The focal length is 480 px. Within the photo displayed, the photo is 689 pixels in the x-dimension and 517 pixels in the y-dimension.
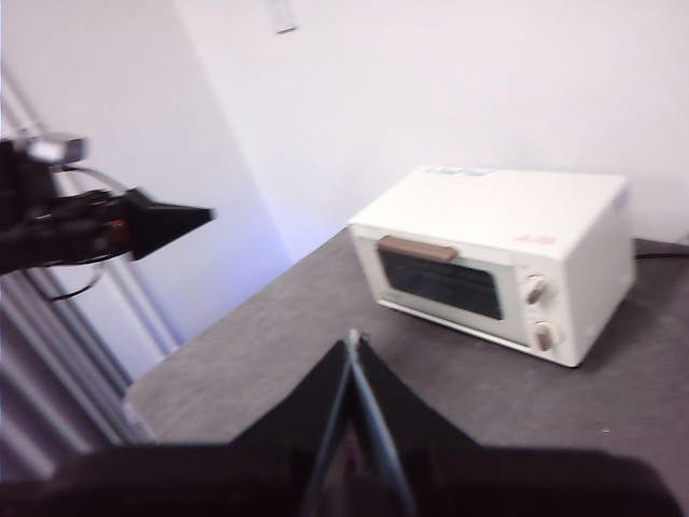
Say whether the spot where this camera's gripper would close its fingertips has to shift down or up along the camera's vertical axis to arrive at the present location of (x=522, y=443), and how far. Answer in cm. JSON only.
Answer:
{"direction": "down", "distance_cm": 20.2}

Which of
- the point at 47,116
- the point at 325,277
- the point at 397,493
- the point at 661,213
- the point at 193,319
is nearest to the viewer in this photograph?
the point at 397,493

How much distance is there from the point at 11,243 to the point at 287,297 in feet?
2.045

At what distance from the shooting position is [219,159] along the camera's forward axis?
5.288ft

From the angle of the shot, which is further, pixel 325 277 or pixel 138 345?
pixel 138 345

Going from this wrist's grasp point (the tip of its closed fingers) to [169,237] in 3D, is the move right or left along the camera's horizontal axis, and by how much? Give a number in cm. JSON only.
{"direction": "left", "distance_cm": 18.9}

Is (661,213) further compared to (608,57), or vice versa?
(661,213)

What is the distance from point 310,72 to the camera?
3.928 feet

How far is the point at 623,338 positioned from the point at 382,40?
2.330 feet

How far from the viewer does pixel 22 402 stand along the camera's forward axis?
4.624ft

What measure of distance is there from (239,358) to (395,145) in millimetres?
595

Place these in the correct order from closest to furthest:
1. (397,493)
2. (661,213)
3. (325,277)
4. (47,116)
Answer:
(397,493), (661,213), (325,277), (47,116)

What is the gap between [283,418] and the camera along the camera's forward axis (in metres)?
0.087

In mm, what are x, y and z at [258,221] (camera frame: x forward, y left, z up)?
(1760, 342, 130)

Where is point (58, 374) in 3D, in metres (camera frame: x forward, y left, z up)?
(1.435, 0.866, -0.345)

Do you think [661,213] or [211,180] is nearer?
[661,213]

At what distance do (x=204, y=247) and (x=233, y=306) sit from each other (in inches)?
10.15

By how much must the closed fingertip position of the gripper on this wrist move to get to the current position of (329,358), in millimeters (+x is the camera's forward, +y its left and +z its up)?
(-18, 5, 2)

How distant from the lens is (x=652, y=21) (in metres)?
0.661

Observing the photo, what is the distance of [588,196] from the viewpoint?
0.633 m

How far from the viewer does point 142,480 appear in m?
0.053

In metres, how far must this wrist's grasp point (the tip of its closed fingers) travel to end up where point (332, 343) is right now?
0.745

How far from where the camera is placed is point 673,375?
2.012 ft

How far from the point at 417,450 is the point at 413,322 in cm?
78.6

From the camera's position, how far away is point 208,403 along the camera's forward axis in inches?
32.65

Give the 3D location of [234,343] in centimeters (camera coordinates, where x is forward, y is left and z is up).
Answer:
(95.5, 23.4, -16.9)

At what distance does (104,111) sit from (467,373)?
4.024ft
